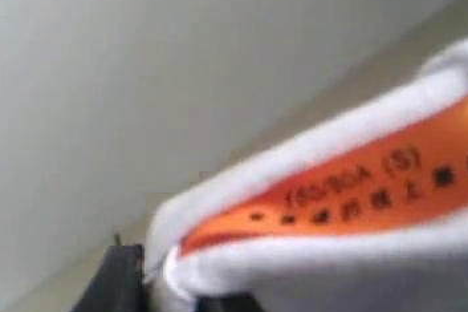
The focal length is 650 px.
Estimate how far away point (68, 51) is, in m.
0.592
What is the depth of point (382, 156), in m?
0.099
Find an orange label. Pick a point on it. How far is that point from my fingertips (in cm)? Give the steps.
Where the fingertips would meet: at (173, 294), depth ≈ 12.0 cm
Orange label: at (366, 183), depth ≈ 9.9 cm
Ahead = object depth - fingertip depth = 9.9 - 12.0 = -2.1 cm
Right of the fingertips ≈ 2.9 cm
Down from the fingertips ≈ -2.2 cm
Distance = sqrt(ahead^2 + right^2 + down^2) = sqrt((-2.1)^2 + 2.9^2 + (-2.2)^2) = 4.2 cm
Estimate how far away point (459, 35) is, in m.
0.591
